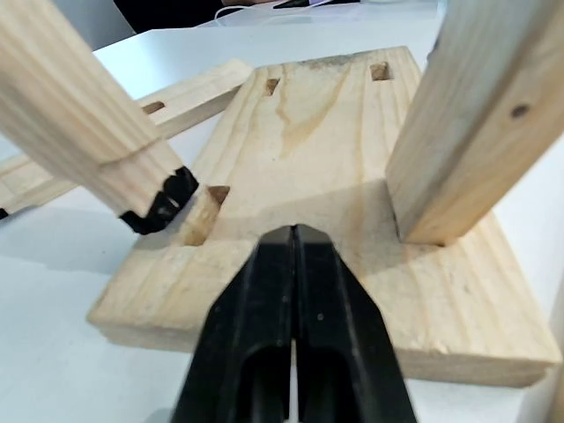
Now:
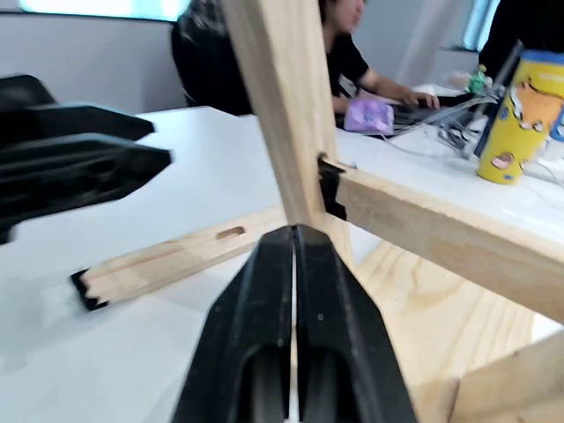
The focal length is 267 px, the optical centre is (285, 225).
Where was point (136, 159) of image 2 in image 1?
moved
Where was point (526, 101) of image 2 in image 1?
out of view
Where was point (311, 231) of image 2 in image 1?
on the gripper
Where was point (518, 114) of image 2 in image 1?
out of view
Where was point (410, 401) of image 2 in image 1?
on the gripper
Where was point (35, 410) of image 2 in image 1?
out of view
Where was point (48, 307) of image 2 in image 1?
out of view
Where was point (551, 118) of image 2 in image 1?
out of view
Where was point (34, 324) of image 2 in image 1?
out of view
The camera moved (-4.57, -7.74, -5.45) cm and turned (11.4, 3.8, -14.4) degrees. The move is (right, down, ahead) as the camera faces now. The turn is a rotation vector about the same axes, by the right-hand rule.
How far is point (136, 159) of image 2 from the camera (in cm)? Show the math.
In image 1: it moved, so can't triangulate
Depth by eye ≈ 13.3 cm
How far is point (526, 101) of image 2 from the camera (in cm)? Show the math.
In image 1: out of view, so can't triangulate
Depth by eye ≈ 43.0 cm
